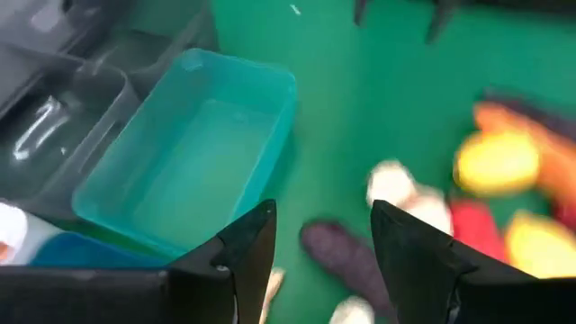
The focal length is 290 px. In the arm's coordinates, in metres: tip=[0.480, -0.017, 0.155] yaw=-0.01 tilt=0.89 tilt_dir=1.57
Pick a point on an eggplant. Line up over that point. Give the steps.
Eggplant: at (346, 261)
Spot straight below the gripper: (306, 285)
Error right in the image ≈ 0.031 m
Error up in the image ≈ 0.012 m
Image right, in the arm's axes = (cos(yaw), sin(yaw)) = (cos(-0.01), sin(-0.01)) = (1.000, -0.010)
Image up, in the arm's axes = (-sin(yaw), cos(yaw)) = (0.010, 1.000)
Move = error right · image right + error up · image up = 0.031 · (1.000, -0.010) + 0.012 · (0.010, 1.000) = (0.031, 0.012) m
Goal = tip + move = (0.480, -0.017) + (0.031, 0.012) = (0.511, -0.005) m
Length of the move = √(0.031² + 0.012²) = 0.033 m
Lined up before the move (within 0.02 m)? 0.033 ≥ 0.02, so no
